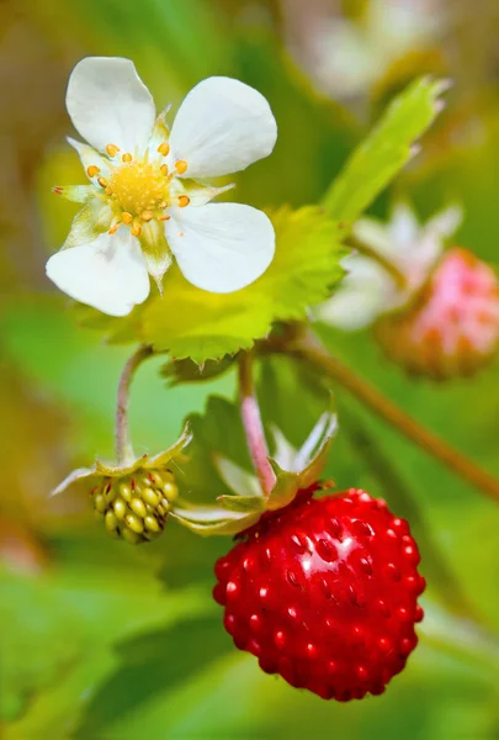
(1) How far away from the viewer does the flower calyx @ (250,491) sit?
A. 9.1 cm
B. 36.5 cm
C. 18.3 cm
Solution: A
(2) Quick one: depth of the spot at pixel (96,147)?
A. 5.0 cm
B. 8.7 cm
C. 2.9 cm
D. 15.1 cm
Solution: B
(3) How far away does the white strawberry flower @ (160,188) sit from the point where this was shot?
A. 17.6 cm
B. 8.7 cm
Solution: B
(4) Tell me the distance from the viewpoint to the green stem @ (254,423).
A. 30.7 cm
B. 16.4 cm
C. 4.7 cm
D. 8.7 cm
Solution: D
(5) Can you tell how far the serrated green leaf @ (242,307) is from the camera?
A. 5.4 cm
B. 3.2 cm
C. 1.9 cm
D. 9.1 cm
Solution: D
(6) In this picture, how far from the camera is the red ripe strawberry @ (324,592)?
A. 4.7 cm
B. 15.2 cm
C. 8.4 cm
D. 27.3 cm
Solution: C
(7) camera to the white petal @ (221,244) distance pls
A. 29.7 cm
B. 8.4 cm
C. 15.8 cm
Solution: B
